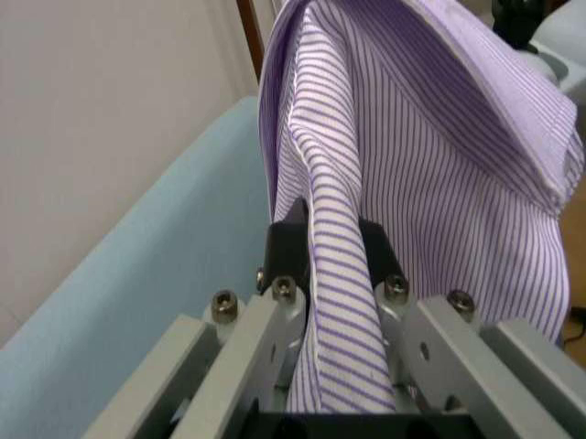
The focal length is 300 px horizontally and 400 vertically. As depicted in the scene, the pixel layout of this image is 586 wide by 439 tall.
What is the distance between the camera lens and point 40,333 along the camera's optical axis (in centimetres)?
42.1

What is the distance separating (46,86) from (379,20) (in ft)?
1.830

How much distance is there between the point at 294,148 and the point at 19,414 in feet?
1.545

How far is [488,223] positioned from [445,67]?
0.206 feet

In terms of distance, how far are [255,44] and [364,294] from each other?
2.818ft

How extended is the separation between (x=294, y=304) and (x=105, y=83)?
62.5 cm

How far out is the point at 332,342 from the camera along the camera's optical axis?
0.290 feet

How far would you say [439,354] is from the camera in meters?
0.075

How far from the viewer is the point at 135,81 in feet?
2.026

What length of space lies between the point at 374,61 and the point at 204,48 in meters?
0.761

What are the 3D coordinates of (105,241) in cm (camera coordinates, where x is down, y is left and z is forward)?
(2.7, 32.4, 51.9)

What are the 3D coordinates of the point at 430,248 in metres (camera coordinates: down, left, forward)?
(0.011, -0.078, 0.165)

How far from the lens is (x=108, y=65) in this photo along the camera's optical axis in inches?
22.26

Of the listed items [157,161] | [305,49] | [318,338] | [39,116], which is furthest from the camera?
[157,161]

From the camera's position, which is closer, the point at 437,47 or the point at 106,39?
the point at 437,47

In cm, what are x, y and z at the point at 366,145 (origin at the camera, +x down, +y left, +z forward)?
(-3.0, -4.1, 15.7)

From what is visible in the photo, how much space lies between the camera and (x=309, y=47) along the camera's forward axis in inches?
5.37

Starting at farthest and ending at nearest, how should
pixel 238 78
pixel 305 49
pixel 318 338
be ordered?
pixel 238 78 > pixel 305 49 > pixel 318 338

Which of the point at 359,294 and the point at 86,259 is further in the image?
the point at 86,259

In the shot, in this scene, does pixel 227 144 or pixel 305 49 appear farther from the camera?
pixel 227 144

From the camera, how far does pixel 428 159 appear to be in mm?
157

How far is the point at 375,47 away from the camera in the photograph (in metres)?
0.144

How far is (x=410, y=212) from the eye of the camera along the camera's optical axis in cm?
16.5
